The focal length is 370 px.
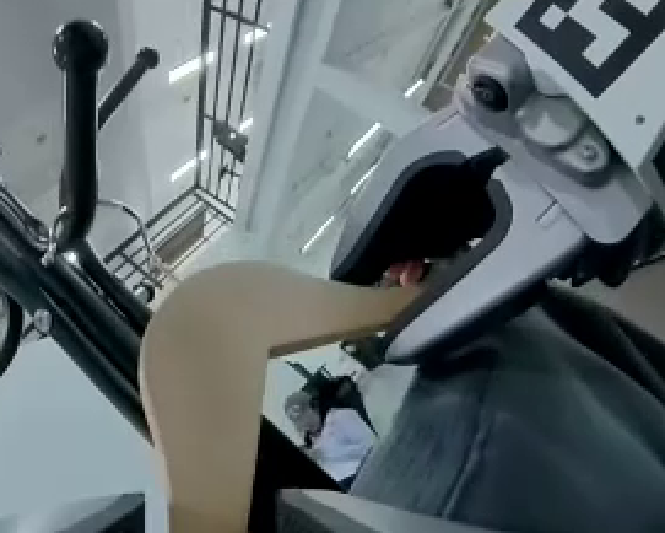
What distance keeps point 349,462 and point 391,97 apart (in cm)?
264.4

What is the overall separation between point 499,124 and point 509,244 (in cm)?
5.8

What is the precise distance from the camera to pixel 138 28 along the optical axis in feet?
12.378

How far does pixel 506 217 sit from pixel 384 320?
64 millimetres

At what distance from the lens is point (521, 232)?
145mm

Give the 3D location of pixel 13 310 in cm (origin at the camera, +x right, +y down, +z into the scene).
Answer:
(-17.5, 2.1, 15.5)

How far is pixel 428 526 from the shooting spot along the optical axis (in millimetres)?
76

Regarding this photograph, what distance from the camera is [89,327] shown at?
0.516 feet

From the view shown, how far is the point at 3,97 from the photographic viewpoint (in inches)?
124.78

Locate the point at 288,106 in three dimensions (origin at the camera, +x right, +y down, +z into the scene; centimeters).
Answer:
(-37.0, -155.6, 353.4)

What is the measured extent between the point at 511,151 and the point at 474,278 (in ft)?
0.207

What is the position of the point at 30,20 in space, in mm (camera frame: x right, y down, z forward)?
(-3100, -2971, 2924)

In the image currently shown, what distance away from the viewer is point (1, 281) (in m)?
0.148

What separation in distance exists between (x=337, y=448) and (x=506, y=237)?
2078 mm

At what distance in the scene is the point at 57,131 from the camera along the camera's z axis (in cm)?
414.4

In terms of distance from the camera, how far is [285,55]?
120.08 inches

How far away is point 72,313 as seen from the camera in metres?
0.157
